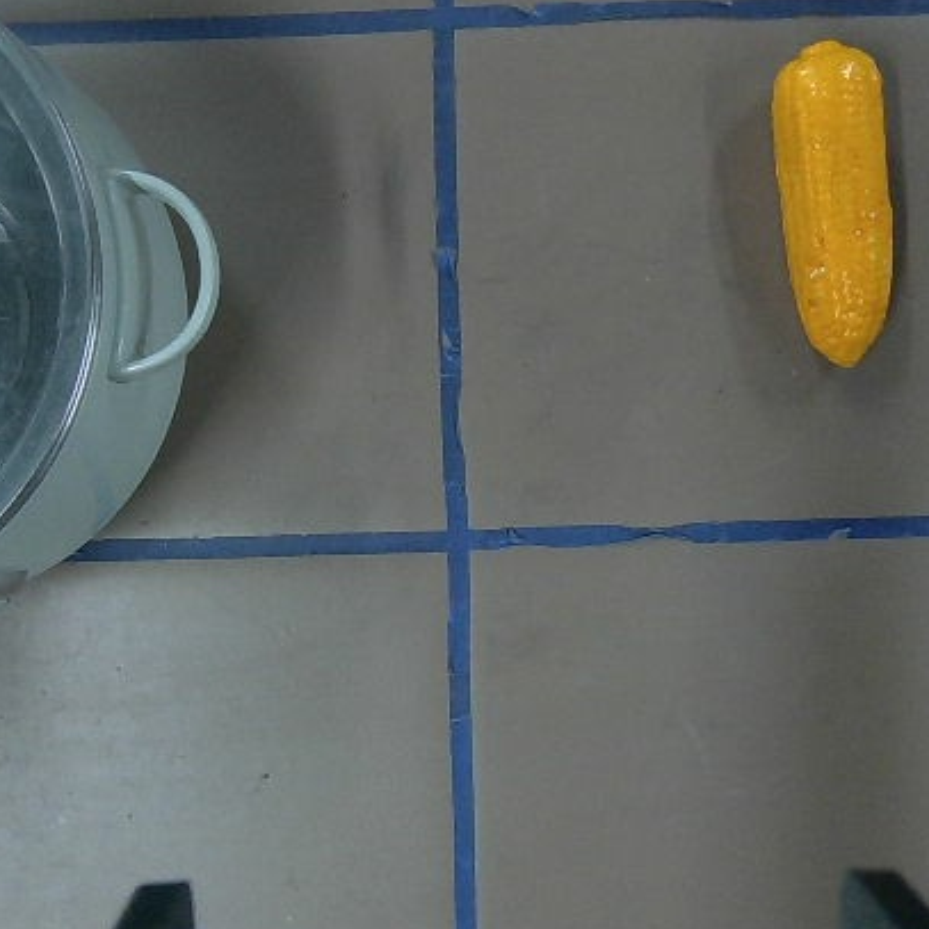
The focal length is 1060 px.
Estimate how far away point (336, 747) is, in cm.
49.6
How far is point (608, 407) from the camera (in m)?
0.487
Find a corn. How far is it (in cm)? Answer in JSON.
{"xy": [834, 199], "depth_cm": 44.7}
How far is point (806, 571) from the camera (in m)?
0.490
